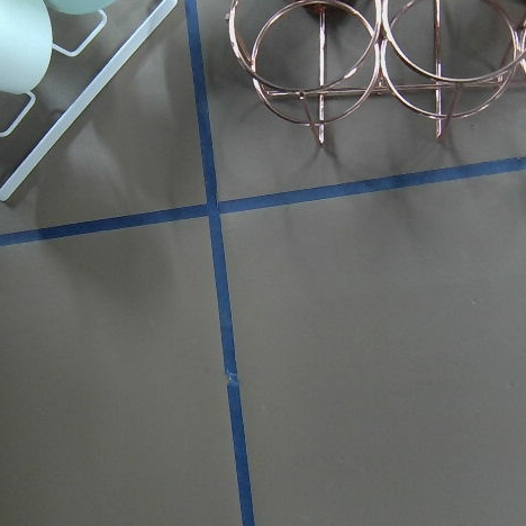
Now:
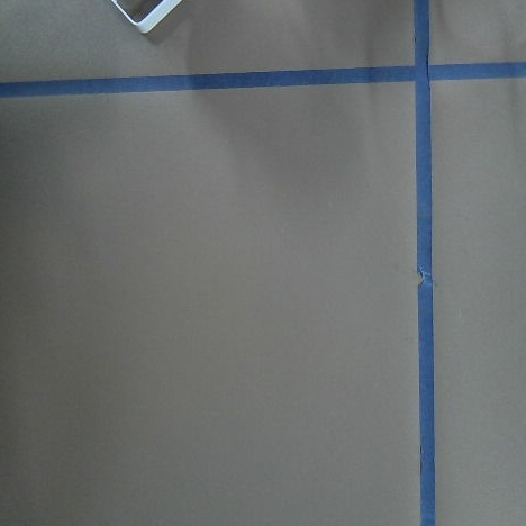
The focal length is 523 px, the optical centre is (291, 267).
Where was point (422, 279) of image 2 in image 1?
[229, 379]
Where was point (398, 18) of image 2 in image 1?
[190, 168]
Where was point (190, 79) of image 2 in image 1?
[39, 232]
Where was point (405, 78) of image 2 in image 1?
[200, 214]
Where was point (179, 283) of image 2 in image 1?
[38, 396]
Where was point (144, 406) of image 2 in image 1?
[17, 502]
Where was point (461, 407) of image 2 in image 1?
[274, 491]
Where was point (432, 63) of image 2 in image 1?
[220, 200]
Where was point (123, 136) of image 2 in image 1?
out of view
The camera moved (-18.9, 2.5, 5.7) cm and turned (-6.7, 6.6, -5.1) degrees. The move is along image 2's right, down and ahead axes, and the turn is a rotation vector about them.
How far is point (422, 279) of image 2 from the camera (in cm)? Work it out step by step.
Match in image 1: (229, 379)
Lens distortion: small
Without the rotation = (229, 379) rotated by (6.7, -6.6, 5.1) degrees = (161, 309)
Disparity in x = 161 - 422 = -261 px
Pixels from centre = 161 - 291 = -130 px
Depth = (focal length * move right - pixels from centre * move ahead) / disparity = (523 * (-18.9) - (-130) * 5.7) / (-261) = (-9884.7 - (-741)) / (-261) = -9143.7 / (-261) = 35.0 cm
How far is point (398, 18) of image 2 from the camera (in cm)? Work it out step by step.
Match in image 1: (190, 168)
Lens distortion: small
Without the rotation = (190, 168) rotated by (6.7, -6.6, 5.1) degrees = (134, 87)
Disparity in x = 134 - 398 = -264 px
Pixels from centre = 134 - 291 = -157 px
Depth = (focal length * move right - pixels from centre * move ahead) / disparity = (523 * (-18.9) - (-157) * 5.7) / (-264) = (-9884.7 - (-894.9)) / (-264) = -8989.8 / (-264) = 34.1 cm
